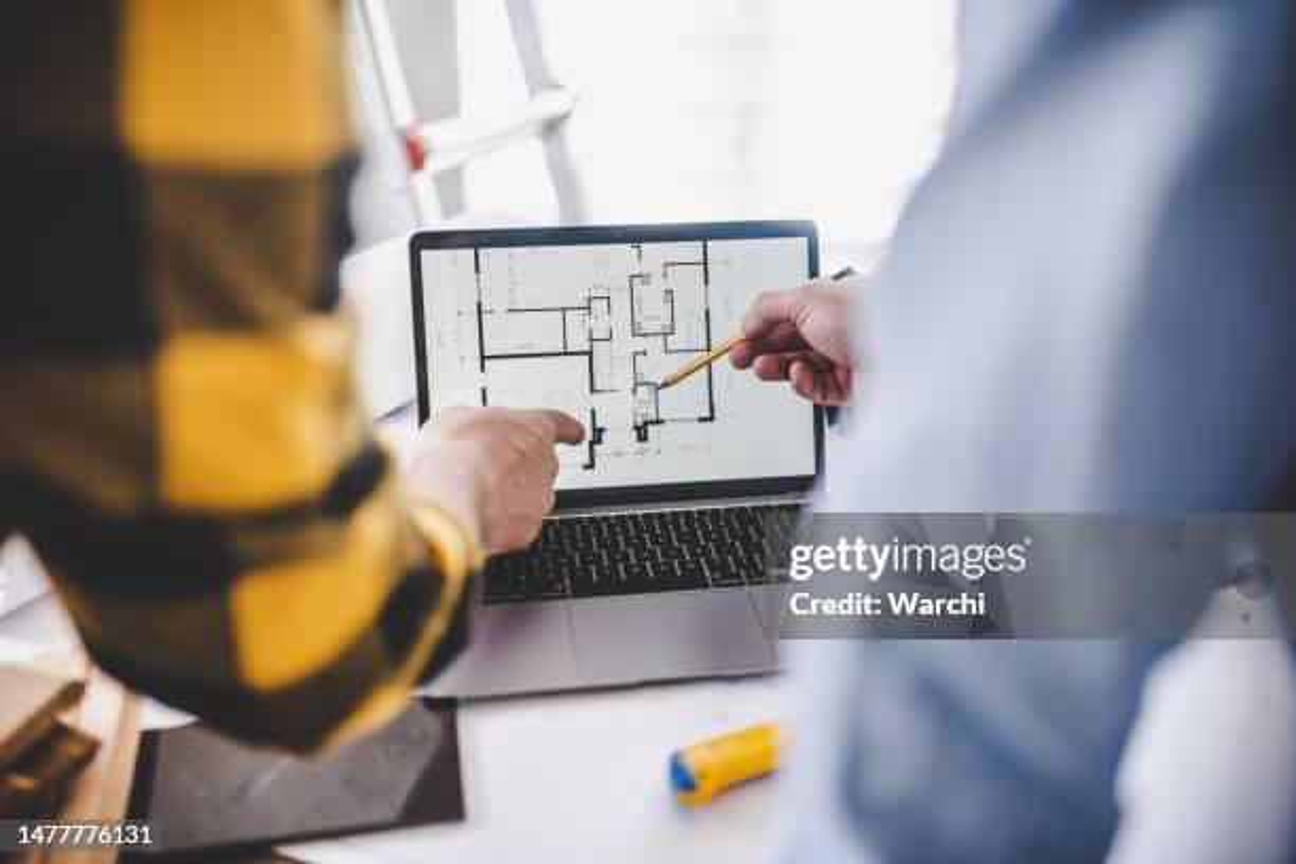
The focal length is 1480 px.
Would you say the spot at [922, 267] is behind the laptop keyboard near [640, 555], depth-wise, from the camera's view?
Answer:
no
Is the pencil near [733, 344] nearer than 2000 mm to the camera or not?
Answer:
yes
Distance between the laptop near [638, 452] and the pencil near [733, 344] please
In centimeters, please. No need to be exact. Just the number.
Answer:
11
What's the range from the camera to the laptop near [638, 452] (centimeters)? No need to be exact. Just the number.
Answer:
107
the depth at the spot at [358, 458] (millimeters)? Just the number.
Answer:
597
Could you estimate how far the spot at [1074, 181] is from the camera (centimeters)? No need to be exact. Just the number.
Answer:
54
